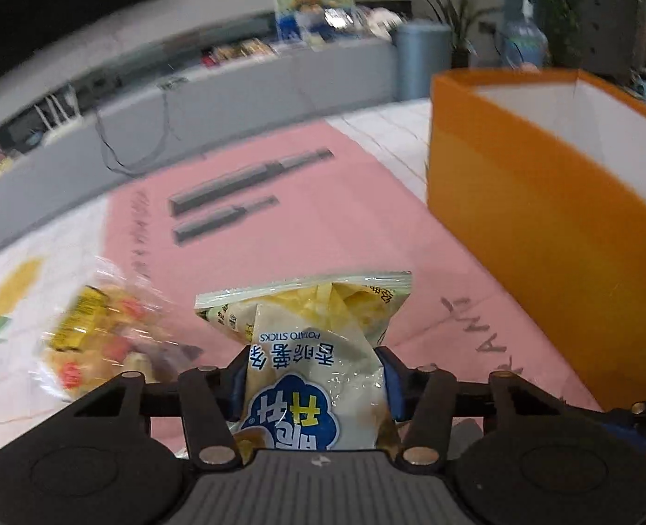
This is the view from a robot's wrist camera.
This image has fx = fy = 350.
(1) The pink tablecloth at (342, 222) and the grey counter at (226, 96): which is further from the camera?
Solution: grey counter
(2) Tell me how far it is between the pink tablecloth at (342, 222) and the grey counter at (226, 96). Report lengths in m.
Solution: 1.190
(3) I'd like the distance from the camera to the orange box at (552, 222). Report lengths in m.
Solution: 0.155
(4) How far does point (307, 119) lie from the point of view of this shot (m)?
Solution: 1.411
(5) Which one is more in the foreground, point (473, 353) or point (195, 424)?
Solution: point (195, 424)
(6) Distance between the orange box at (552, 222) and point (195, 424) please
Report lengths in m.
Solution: 0.183
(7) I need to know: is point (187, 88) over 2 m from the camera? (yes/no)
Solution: no
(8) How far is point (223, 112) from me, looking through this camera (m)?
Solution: 1.250
